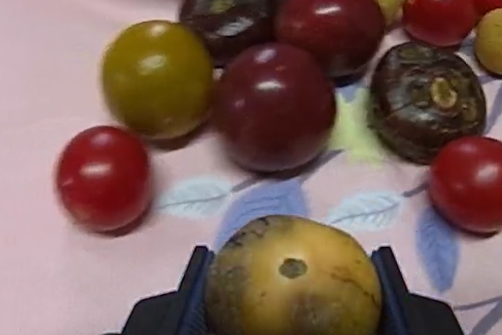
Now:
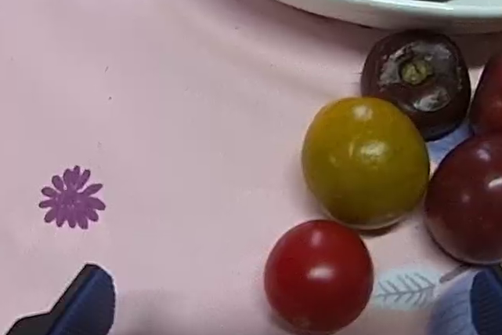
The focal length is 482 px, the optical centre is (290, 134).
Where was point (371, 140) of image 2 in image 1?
[152, 54]
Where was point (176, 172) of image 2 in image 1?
[14, 106]
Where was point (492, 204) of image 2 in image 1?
[261, 104]
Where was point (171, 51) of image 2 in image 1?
[27, 11]
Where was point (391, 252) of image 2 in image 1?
[187, 164]
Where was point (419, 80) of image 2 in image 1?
[223, 10]
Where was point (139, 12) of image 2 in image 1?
out of view
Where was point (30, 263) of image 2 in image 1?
out of view
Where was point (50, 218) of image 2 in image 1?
out of view
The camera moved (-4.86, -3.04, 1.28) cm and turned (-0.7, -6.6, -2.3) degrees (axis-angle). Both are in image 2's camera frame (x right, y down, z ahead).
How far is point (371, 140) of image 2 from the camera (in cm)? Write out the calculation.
In image 1: (152, 54)
Lens distortion: too large to triangulate
Estimated depth ≈ 13.4 cm
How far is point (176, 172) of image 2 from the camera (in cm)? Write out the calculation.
In image 1: (14, 106)
Lens distortion: too large to triangulate
Estimated depth ≈ 16.6 cm
